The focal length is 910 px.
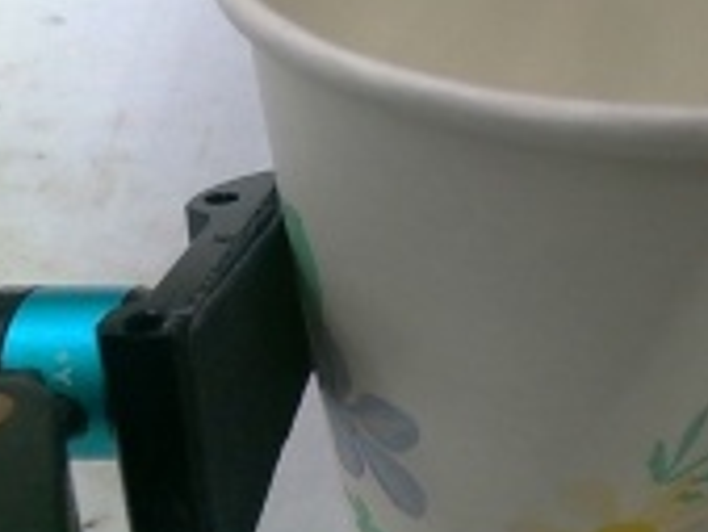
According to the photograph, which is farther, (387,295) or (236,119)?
(236,119)

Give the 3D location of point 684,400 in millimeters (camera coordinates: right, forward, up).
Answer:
(26, 69, -11)

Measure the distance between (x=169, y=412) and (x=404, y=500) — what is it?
25mm

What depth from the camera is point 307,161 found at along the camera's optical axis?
7.2 cm

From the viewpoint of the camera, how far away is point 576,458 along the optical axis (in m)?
0.074

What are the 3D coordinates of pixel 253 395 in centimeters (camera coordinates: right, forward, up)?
(-0.9, 8.7, -1.2)

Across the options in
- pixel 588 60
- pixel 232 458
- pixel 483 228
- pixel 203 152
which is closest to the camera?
pixel 483 228

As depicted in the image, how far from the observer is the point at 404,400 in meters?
0.079

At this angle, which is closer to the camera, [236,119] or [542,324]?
[542,324]

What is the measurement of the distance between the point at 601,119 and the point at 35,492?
4.4cm

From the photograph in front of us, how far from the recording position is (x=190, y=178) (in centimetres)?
23.3

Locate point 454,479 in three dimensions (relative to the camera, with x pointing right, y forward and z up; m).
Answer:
(0.009, 0.081, -0.019)

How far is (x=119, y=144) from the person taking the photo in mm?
240

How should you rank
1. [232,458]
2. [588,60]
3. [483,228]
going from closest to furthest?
[483,228], [232,458], [588,60]

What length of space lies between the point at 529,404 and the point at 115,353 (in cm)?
3.4

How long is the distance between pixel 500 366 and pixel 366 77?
25 millimetres

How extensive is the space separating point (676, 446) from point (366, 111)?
3.8cm

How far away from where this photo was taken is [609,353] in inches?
2.61

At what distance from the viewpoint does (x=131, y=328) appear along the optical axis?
0.257 feet

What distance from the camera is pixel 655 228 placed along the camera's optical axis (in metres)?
0.058

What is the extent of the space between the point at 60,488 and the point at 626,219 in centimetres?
4.2

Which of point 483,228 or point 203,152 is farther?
point 203,152

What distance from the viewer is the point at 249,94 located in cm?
24.5
